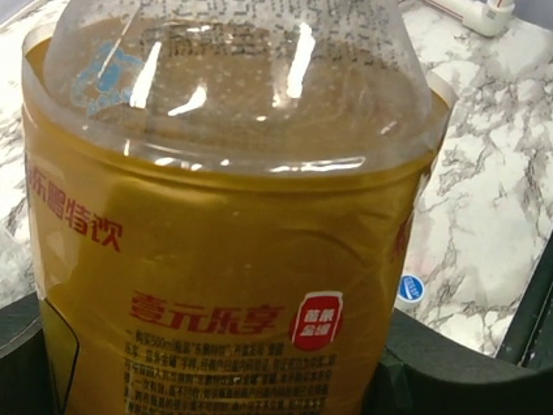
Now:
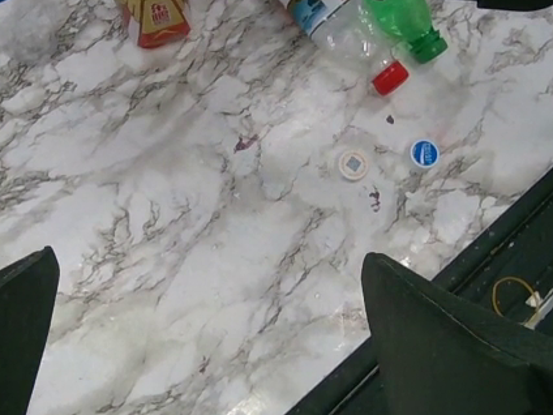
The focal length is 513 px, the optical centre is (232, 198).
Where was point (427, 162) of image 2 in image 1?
[414, 296]
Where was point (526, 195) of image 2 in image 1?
[524, 299]
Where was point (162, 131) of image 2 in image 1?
hidden
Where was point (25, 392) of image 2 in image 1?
on the gripper
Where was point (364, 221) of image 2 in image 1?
hidden
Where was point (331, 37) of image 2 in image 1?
hidden
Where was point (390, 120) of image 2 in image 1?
hidden
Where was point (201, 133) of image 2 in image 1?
hidden
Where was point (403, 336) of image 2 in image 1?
on the gripper
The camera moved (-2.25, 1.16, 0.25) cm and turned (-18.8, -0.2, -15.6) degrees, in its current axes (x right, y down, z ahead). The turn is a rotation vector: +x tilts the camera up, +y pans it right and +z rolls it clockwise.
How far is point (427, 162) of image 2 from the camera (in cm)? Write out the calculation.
Same point in image 1: (414, 296)
Lens distortion: small
Corrected for the turn = (414, 296) rotated by (18.8, 0.2, 15.6) degrees = (402, 173)
Parallax in x = 402 - 427 = -25 px
Pixels from centre = 402 - 232 = 170 px
Depth = (focal length * move right - pixels from centre * move ahead) / parallax = (513 * (-2.25) - 170 * 0.25) / (-25) = (-1154.25 - 42.5) / (-25) = -1196.75 / (-25) = 47.9 cm
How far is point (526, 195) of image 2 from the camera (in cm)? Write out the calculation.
Same point in image 1: (524, 299)
Lens distortion: small
Corrected for the turn = (524, 299) rotated by (18.8, 0.2, 15.6) degrees = (502, 204)
Parallax in x = 502 - 526 = -24 px
Pixels from centre = 502 - 232 = 270 px
Depth = (focal length * move right - pixels from centre * move ahead) / parallax = (513 * (-2.25) - 270 * 0.25) / (-24) = (-1154.25 - 67.5) / (-24) = -1221.75 / (-24) = 50.9 cm
